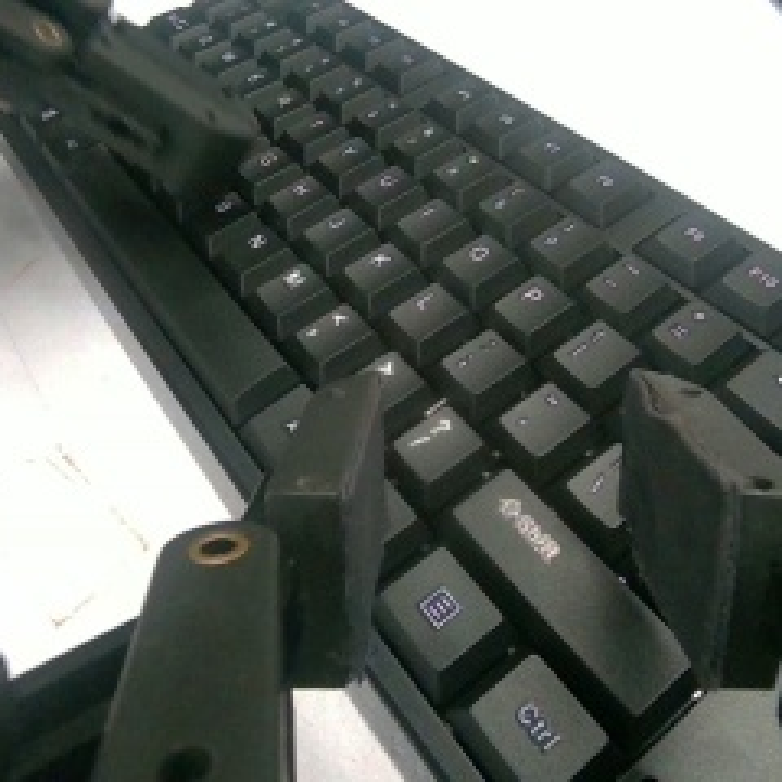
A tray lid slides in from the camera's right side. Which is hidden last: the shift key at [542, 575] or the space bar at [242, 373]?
the space bar

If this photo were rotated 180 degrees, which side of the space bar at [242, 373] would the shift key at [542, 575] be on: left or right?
left

